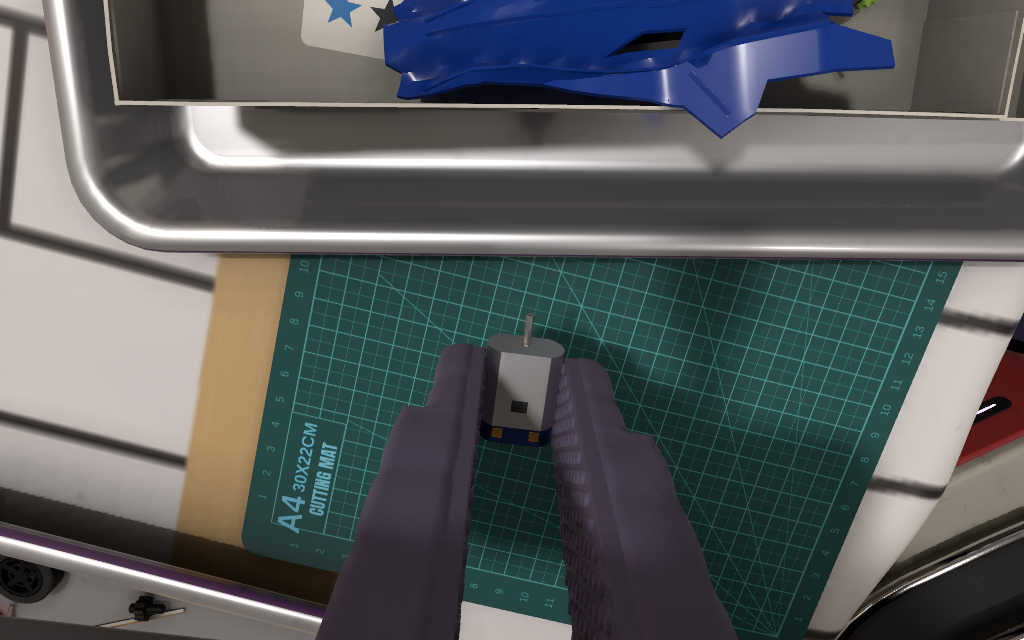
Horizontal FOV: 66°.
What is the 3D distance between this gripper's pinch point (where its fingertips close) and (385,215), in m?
0.070

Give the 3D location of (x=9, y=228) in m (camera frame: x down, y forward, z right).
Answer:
(-0.031, 0.267, -0.171)

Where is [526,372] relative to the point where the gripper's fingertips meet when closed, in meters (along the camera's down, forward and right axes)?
(-0.006, -0.011, 0.002)

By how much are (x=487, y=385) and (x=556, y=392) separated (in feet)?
0.059

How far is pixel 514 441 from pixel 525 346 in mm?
25

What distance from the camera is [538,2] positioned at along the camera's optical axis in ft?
0.635

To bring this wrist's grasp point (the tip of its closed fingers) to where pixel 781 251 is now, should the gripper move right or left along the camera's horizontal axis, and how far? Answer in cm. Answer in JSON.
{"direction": "right", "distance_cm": 7.7}

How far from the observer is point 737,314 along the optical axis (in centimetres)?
27.1

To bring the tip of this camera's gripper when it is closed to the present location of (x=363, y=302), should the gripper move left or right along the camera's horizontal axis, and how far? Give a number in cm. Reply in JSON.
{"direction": "left", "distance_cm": 5.3}

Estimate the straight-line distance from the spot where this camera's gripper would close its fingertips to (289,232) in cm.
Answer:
8.4

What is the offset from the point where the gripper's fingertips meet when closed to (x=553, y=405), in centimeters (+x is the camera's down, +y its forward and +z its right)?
(0.2, -0.5, 0.9)

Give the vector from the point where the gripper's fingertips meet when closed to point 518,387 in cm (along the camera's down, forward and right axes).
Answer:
(-0.3, -0.9, 0.0)

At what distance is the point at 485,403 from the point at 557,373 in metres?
0.020

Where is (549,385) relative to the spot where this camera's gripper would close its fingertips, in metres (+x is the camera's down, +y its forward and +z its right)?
(-0.003, -0.009, 0.008)

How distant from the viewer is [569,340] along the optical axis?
0.274 m

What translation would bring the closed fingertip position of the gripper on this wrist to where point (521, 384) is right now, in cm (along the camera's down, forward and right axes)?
(-0.3, -1.0, 0.0)

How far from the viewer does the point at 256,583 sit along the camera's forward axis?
0.306 metres

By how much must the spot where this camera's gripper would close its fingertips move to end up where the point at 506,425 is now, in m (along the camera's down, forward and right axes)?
(0.007, -0.006, -0.003)

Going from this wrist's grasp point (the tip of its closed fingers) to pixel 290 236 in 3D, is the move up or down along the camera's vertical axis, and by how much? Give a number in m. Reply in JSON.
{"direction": "up", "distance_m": 0.044}

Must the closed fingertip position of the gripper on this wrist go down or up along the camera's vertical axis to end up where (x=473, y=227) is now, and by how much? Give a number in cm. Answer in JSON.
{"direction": "up", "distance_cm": 4.7}
